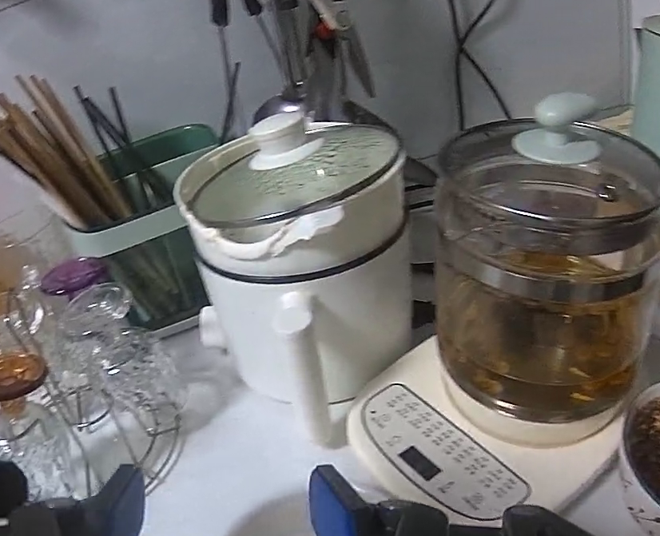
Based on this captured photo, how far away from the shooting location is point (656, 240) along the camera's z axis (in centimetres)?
29.6

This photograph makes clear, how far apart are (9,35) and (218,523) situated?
19.10 inches

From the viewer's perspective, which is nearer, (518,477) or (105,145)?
(518,477)

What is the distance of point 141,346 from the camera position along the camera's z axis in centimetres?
42.7

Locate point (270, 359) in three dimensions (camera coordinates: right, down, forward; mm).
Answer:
(-46, 71, 450)

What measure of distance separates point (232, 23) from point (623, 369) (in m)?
0.455

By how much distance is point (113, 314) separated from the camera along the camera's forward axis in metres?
0.398

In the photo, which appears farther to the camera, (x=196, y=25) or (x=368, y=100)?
(x=368, y=100)

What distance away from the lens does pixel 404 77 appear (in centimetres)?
68.0

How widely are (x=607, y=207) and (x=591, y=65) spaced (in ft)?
2.060

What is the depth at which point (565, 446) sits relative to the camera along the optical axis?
1.189 ft

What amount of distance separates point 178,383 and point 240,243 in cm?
18.7

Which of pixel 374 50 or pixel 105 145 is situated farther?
pixel 374 50

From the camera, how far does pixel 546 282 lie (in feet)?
0.991

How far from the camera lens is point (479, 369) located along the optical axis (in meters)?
0.370

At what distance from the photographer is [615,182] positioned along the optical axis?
29.6 cm

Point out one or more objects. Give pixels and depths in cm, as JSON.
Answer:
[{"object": "white lidded pot", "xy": [296, 275], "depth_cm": 39.8}]

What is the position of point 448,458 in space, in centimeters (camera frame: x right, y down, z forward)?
(8.2, 12.3, 37.1)
